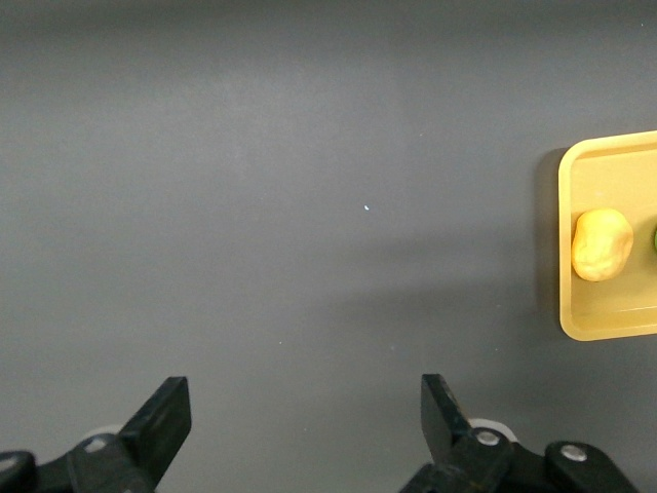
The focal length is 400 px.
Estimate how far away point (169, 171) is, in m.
0.517
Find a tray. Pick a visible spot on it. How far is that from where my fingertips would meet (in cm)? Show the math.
Where the fingertips would meet: pixel (306, 401), depth ≈ 16.4 cm
Tray: pixel (608, 172), depth ≈ 50.7 cm
Forward = object depth - fingertip depth = 50.7 - 16.4 = 34.3 cm
Right of the fingertips ≈ 36.6 cm
Down from the fingertips ≈ -16.4 cm
Straight-line distance = √(forward² + right² + down²) = √(34.3² + 36.6² + (-16.4)²) = 52.8 cm
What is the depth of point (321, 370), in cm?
56.9
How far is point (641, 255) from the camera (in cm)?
52.7
